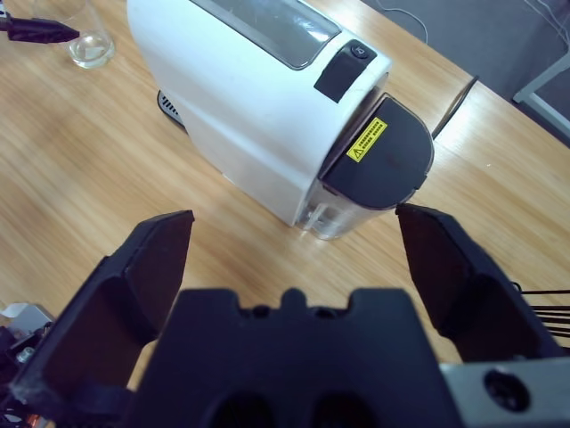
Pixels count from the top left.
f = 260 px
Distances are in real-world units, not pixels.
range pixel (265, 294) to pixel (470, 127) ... 43 cm
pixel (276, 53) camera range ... 17 cm
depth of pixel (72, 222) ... 34 cm
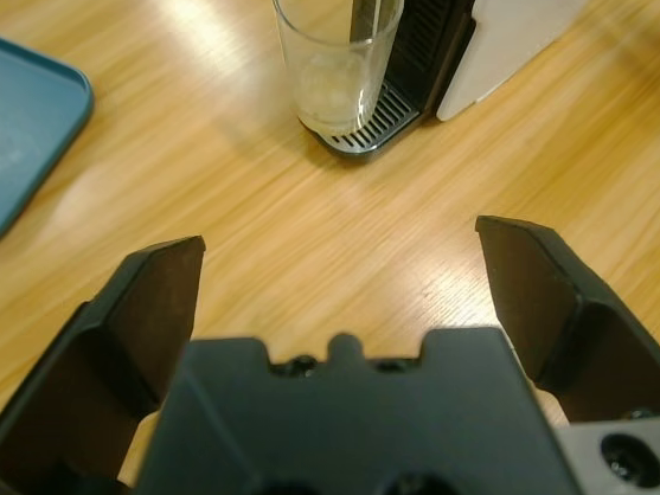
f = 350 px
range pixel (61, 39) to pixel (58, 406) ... 38 cm
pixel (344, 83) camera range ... 22 cm
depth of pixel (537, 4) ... 23 cm
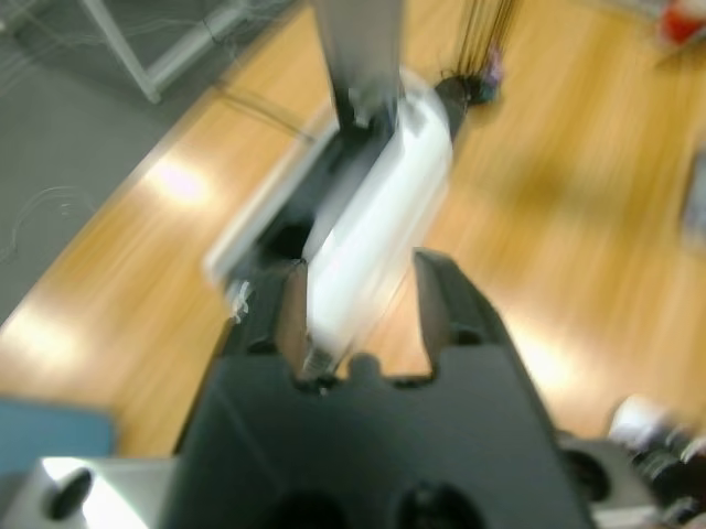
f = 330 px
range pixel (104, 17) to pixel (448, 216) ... 163 cm
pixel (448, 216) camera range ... 44 cm
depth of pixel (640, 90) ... 50 cm
